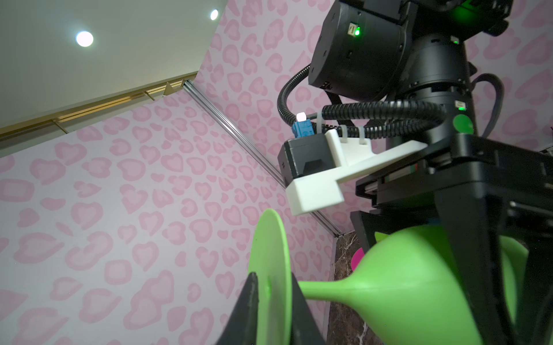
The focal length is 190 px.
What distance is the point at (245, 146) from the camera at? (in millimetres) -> Roughly 877 millimetres.
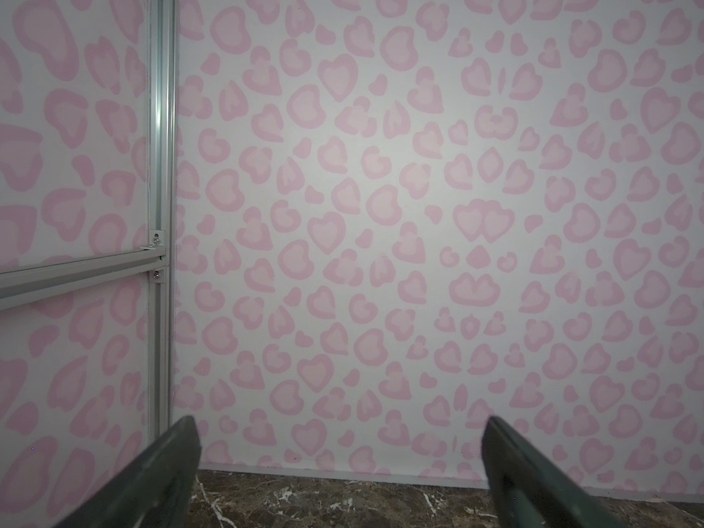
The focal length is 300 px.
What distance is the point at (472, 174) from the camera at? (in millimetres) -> Roughly 579 millimetres.
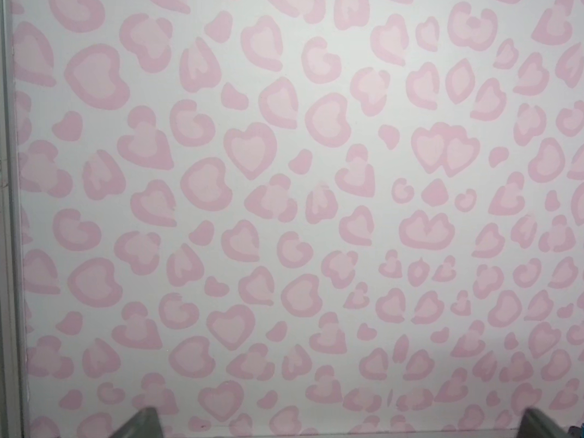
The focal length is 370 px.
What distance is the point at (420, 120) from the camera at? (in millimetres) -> Roughly 548 millimetres.
